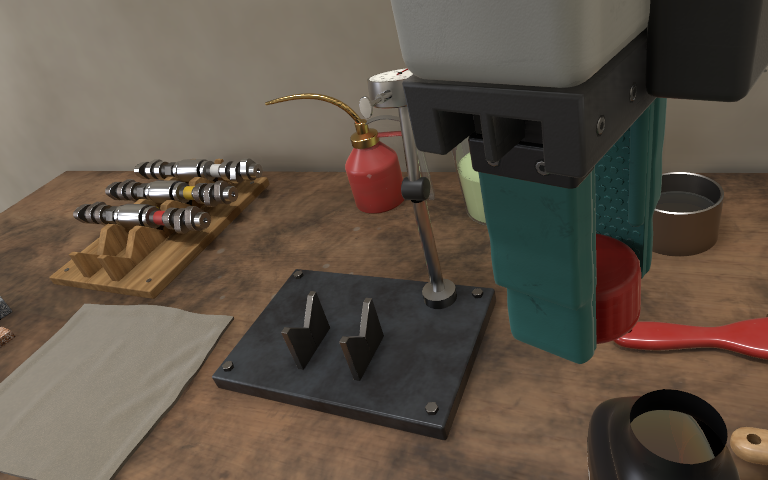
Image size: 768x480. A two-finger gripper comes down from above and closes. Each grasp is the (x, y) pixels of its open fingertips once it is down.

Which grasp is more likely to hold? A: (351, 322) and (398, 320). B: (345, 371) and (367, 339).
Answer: A

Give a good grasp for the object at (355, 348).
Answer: [[357, 327], [387, 329]]

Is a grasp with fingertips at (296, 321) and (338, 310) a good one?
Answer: Yes

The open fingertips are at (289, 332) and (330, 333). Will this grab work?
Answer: Yes

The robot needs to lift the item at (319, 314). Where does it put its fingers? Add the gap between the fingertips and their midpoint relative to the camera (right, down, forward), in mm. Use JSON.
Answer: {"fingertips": [[298, 313], [336, 329]], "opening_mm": 57, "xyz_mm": [-70, 85, 573]}

